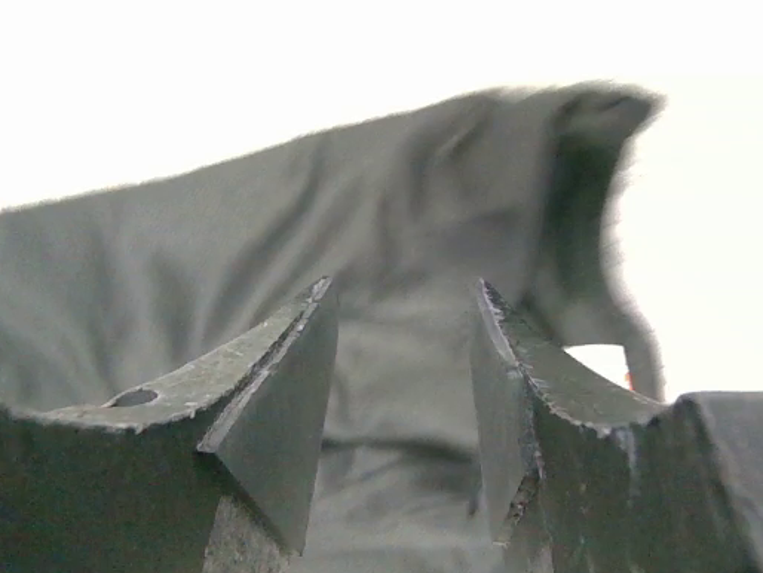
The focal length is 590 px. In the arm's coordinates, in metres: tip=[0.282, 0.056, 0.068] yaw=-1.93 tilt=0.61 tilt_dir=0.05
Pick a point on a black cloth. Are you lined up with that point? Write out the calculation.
Black cloth: at (74, 299)
Going straight down, the gripper lands at: (452, 222)
Offset right in the image ≈ -0.171 m
Offset up in the image ≈ -0.050 m
Image right, in the arm's axes = (cos(yaw), sin(yaw)) = (cos(-1.93), sin(-1.93)) = (-0.352, -0.936)
Image up, in the arm's axes = (-sin(yaw), cos(yaw)) = (0.936, -0.352)
Move = offset right × image right + offset up × image up = -0.171 × (-0.352, -0.936) + (-0.050) × (0.936, -0.352) = (0.013, 0.178) m
Goal = tip + move = (0.282, 0.056) + (0.013, 0.178) = (0.295, 0.234) m
Length of the move = √(0.013² + 0.178²) = 0.178 m
Lined up (within 0.02 m)? 0.178 ≥ 0.02, so no
